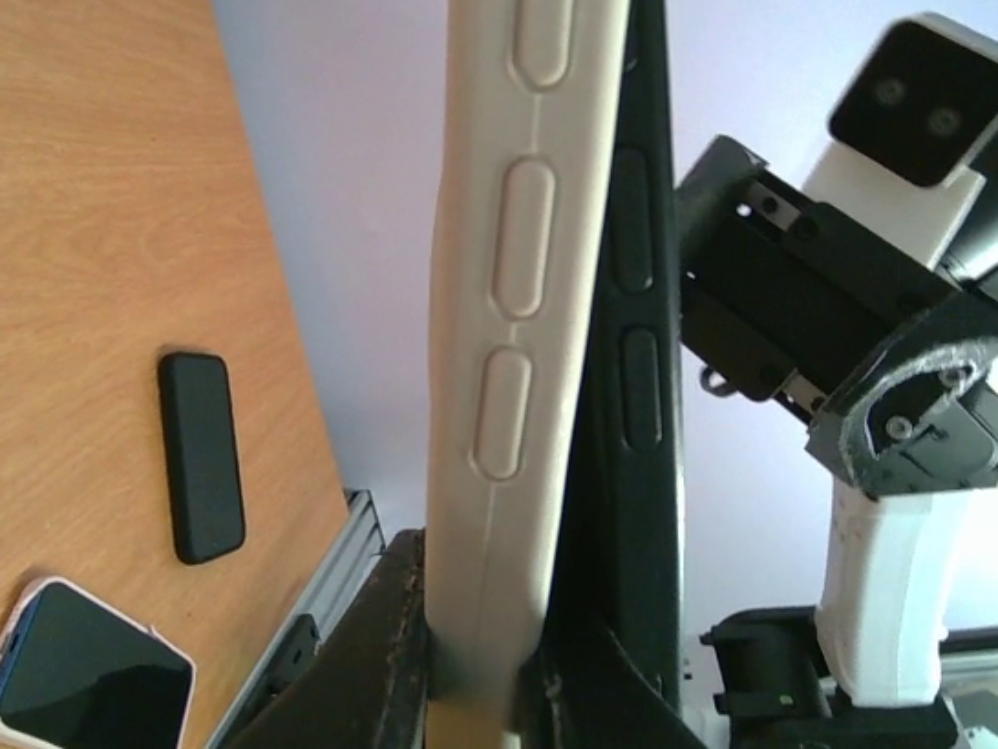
The maximum extent of the black phone @ (207, 505) is roughly 149 millimetres.
